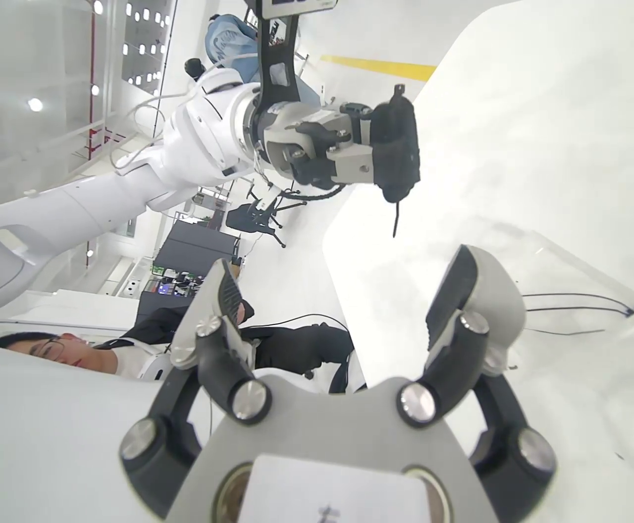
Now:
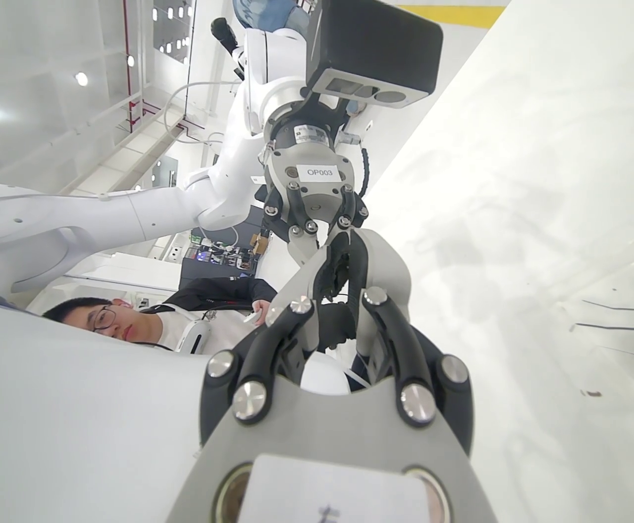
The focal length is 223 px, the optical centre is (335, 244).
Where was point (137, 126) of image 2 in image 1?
[97, 153]
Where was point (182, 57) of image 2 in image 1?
[151, 89]
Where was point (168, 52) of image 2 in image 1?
[137, 84]
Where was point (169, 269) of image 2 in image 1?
[123, 305]
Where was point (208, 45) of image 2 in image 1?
[180, 80]
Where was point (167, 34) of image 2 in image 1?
[137, 67]
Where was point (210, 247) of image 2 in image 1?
[174, 279]
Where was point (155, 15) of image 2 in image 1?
[126, 50]
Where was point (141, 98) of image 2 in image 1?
[104, 126]
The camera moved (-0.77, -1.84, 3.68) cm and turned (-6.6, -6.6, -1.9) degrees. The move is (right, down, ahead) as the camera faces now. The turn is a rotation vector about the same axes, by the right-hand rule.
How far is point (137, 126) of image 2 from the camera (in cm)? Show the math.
Match in image 1: (97, 153)
Lens distortion: small
Corrected for the turn = (97, 153) rotated by (6.6, 6.6, 1.9) degrees = (139, 126)
Disparity in x = 139 - 137 = 2 px, too small to triangulate
Estimated depth ≈ 528.7 cm
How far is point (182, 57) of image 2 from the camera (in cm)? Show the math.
Match in image 1: (151, 89)
Lens distortion: small
Corrected for the turn = (151, 89) rotated by (6.6, 6.6, 1.9) degrees = (182, 57)
Disparity in x = 182 - 182 = 0 px, too small to triangulate
Estimated depth ≈ 498.9 cm
